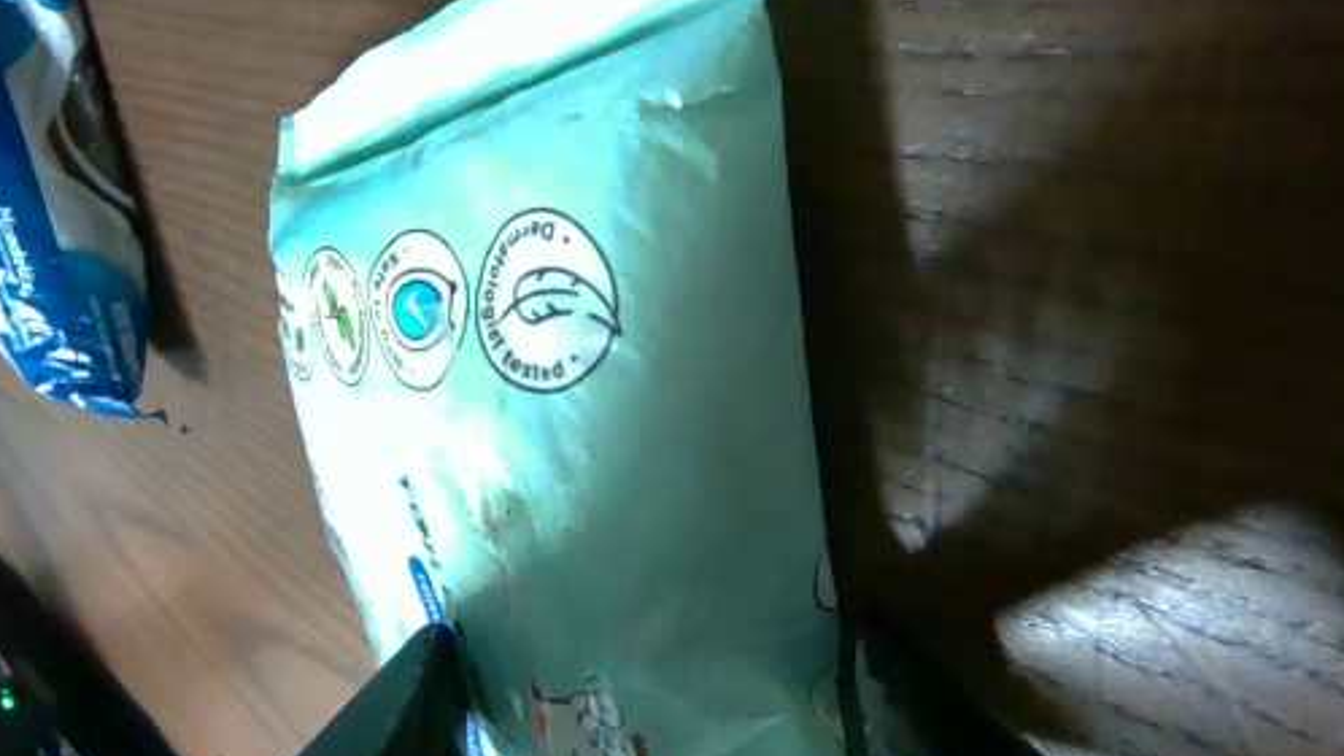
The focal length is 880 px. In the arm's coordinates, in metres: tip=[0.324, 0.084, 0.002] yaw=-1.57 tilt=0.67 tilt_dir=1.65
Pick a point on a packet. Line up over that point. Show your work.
Packet: pixel (527, 236)
Going straight down, the gripper lands at: (630, 687)
Gap right in the picture ≈ -0.008 m
Gap up in the picture ≈ 0.051 m
Picture right, in the arm's axes = (cos(yaw), sin(yaw)) = (cos(-1.57), sin(-1.57)) = (0.001, -1.000)
Picture up, in the arm's axes = (-sin(yaw), cos(yaw)) = (1.000, 0.001)
Move = gap right × picture right + gap up × picture up = -0.008 × (0.001, -1.000) + 0.051 × (1.000, 0.001) = (0.051, 0.008) m
Target = tip + move = (0.324, 0.084) + (0.051, 0.008) = (0.375, 0.092) m
Length of the move = √(0.051² + 0.008²) = 0.052 m
Lined up before the move (within 0.02 m)? 0.052 ≥ 0.02, so no
